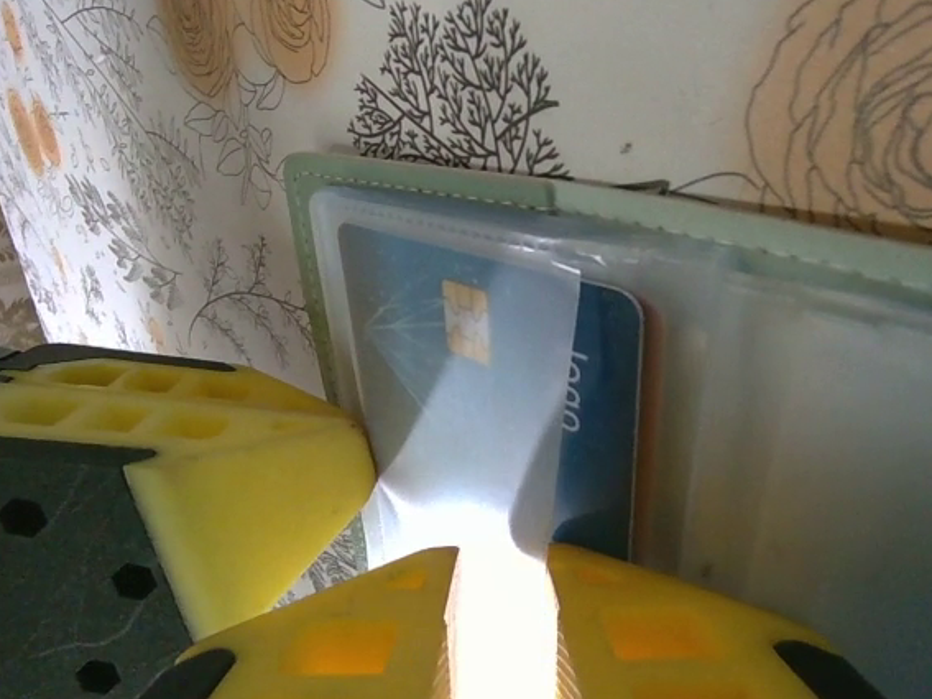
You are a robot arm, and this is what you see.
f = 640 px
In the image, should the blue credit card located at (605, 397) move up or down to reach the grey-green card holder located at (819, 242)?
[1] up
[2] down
1
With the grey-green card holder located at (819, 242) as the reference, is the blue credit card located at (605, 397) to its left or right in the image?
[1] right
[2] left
2
